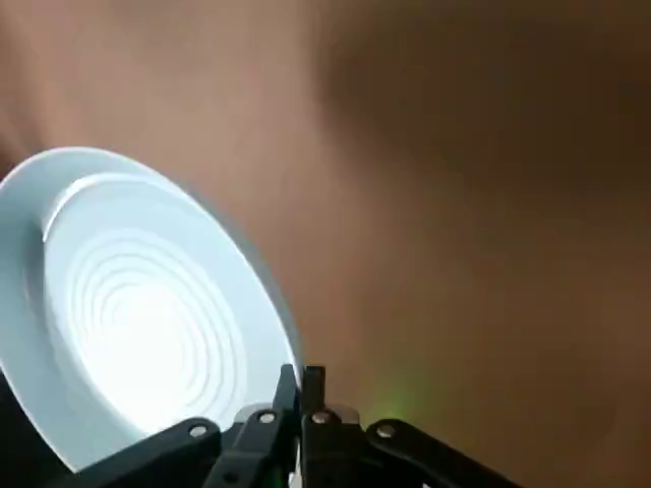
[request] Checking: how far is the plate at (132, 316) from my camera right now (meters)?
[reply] 0.190 m
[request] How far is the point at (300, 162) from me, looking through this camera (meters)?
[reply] 0.263 m
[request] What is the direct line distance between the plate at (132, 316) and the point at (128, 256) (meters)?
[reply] 0.033 m
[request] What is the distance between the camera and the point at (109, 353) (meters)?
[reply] 0.205 m
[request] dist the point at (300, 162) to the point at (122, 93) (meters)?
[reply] 0.151 m
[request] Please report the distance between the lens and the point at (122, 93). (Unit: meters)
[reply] 0.293 m
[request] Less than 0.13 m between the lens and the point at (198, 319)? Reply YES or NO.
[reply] NO
